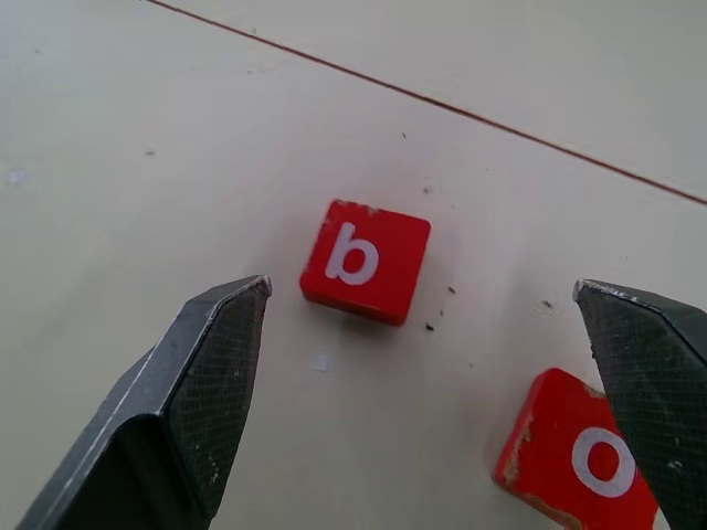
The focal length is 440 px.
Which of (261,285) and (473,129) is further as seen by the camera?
(473,129)

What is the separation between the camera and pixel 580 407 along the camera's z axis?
3.91 inches

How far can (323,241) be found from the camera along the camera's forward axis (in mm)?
116

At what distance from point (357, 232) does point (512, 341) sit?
49 millimetres

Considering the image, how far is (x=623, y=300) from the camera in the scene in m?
0.08

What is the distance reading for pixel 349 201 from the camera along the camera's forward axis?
0.399ft

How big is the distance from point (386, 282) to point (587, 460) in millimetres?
60

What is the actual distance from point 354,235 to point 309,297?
0.066ft

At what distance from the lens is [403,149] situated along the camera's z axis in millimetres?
142

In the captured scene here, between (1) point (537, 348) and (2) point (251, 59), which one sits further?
(2) point (251, 59)

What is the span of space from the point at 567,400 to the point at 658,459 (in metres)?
0.03

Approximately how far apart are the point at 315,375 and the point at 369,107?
94 millimetres

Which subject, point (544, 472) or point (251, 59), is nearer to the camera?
point (544, 472)

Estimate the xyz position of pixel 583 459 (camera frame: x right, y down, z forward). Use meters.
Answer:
(0.052, 0.043, 0.095)

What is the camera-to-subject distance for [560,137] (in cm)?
14.7

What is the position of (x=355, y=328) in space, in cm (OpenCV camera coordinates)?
(0.2, 1.7, 11.4)

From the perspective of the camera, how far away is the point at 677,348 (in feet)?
0.22

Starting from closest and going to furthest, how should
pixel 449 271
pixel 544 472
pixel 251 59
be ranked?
pixel 544 472 < pixel 449 271 < pixel 251 59

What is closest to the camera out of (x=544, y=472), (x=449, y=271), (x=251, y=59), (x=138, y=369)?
(x=138, y=369)

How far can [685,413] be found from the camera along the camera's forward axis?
0.07m

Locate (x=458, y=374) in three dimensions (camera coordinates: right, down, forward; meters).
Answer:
(0.028, 0.028, 0.109)

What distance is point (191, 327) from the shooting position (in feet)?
0.23

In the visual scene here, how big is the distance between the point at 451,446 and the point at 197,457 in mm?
61
